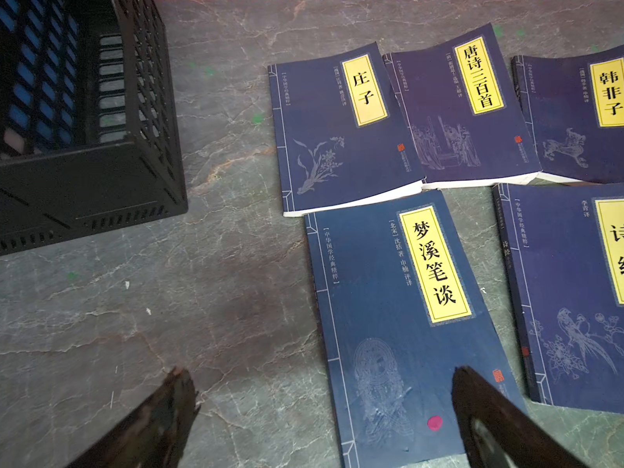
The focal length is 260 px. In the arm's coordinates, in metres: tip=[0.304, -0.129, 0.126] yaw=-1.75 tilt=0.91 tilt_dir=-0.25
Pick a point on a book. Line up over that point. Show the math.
Book: pixel (390, 304)
Where the gripper would land: (310, 370)
Error right in the picture ≈ 0.065 m
Error up in the picture ≈ 0.045 m
Picture right, in the arm's axes = (cos(yaw), sin(yaw)) = (cos(-1.75), sin(-1.75)) = (-0.178, -0.984)
Picture up, in the arm's axes = (-sin(yaw), cos(yaw)) = (0.984, -0.178)
Move = error right × picture right + error up × picture up = 0.065 × (-0.178, -0.984) + 0.045 × (0.984, -0.178) = (0.033, -0.072) m
Goal = tip + move = (0.304, -0.129) + (0.033, -0.072) = (0.337, -0.201) m
Distance to move = √(0.033² + (-0.072)²) = 0.079 m
Lined up to begin with (within 0.02 m)? 0.079 ≥ 0.02, so no
